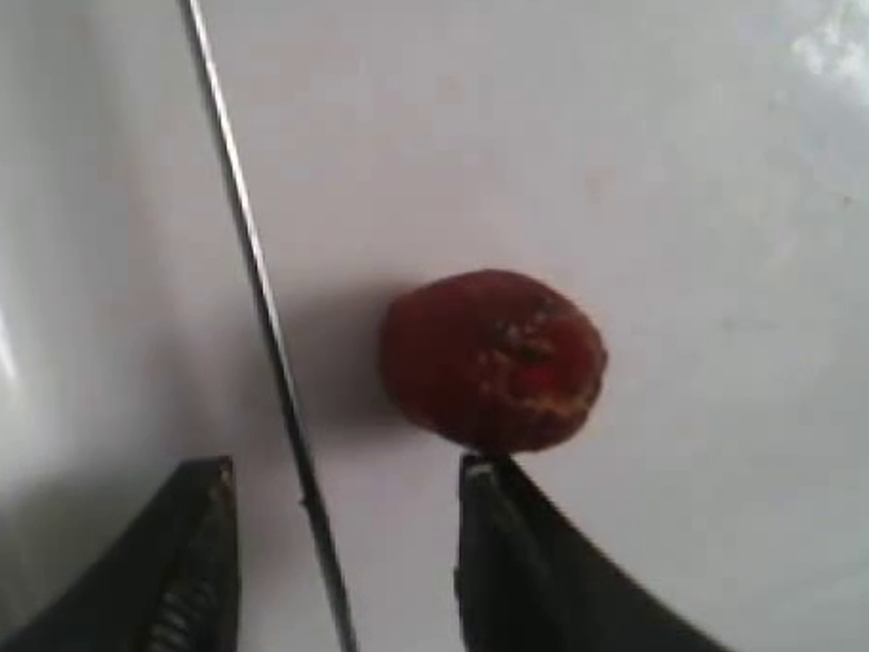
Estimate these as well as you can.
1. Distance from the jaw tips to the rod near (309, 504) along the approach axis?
1.5 cm
